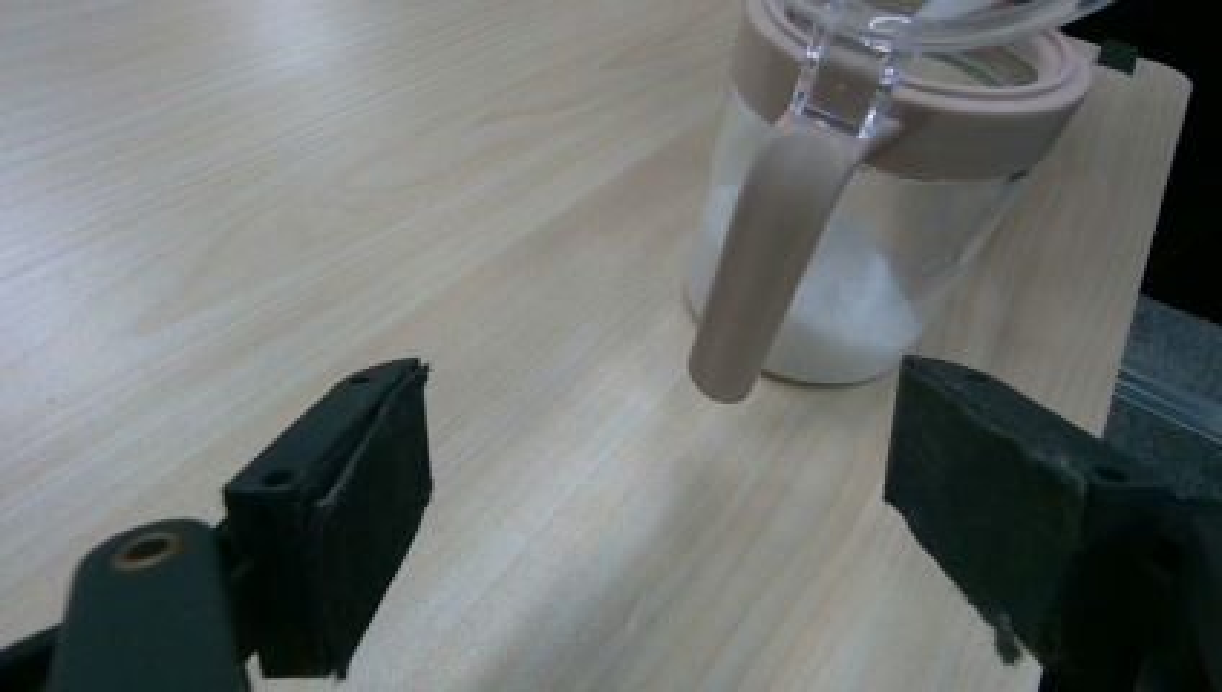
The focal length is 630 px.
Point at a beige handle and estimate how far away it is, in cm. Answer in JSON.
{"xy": [808, 157], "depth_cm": 11.8}
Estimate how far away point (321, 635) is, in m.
0.067
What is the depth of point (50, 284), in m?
0.195
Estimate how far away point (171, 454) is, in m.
0.161
